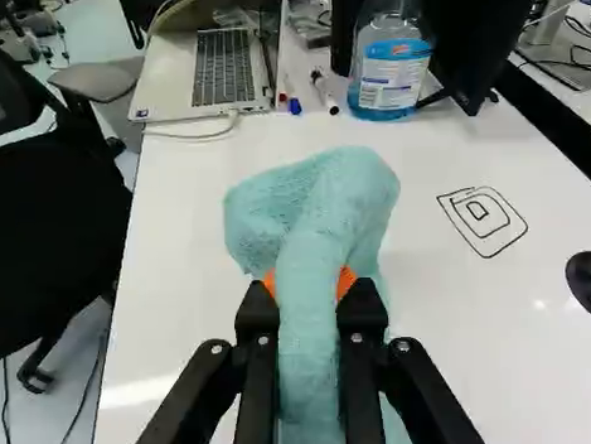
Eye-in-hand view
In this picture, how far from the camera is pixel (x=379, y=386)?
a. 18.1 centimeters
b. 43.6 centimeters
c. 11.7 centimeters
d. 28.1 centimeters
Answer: c
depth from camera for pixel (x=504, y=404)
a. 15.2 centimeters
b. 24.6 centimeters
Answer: b
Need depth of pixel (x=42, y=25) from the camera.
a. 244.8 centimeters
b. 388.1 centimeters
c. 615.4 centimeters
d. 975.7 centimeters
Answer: a
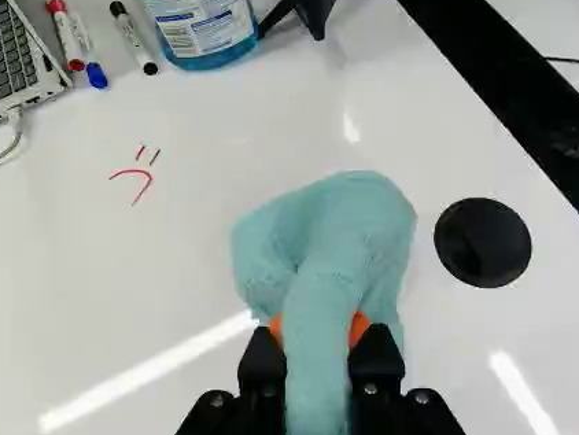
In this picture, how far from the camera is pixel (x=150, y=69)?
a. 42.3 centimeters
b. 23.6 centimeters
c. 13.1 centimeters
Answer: a
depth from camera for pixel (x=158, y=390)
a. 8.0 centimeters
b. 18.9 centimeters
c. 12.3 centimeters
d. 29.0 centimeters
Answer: d
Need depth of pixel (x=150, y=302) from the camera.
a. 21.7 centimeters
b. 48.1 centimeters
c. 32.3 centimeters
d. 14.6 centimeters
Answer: c
